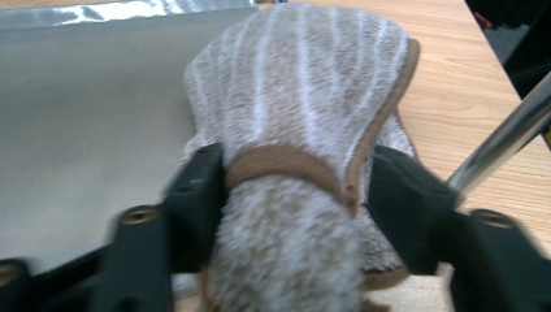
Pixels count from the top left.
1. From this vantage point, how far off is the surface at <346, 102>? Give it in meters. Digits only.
0.102
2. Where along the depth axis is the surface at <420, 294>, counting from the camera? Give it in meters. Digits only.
0.119
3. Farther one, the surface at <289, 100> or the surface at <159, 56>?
surface at <159, 56>
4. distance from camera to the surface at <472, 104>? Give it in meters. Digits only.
0.203
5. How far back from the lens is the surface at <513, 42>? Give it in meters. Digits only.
1.567
